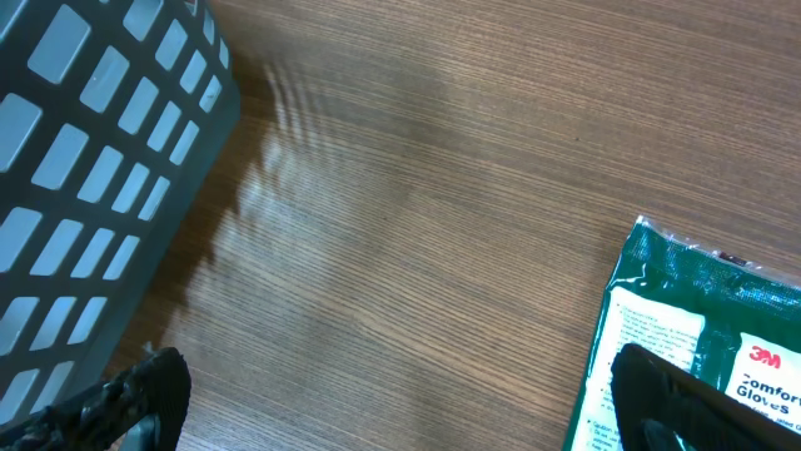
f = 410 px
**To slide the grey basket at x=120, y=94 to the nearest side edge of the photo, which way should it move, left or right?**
left

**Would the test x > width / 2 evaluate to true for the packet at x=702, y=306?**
yes

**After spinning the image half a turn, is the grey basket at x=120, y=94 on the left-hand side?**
no

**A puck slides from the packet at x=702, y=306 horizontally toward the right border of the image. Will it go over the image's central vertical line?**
no

